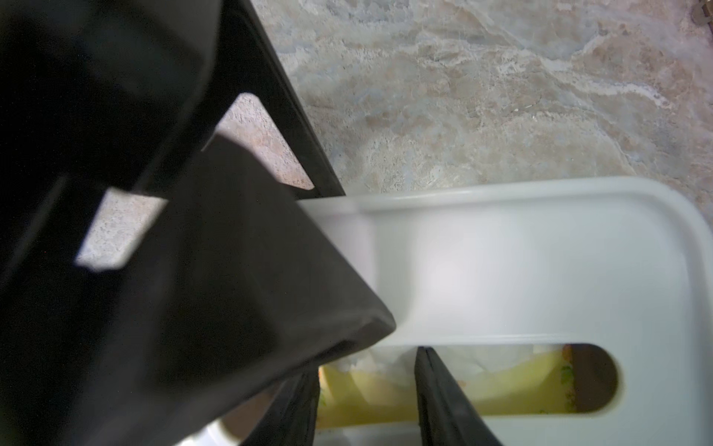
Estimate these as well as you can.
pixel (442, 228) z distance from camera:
3.9in
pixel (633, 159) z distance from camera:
6.2in
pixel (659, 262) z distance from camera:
3.5in
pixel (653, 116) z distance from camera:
6.2in
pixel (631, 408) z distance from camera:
3.6in
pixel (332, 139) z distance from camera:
6.1in
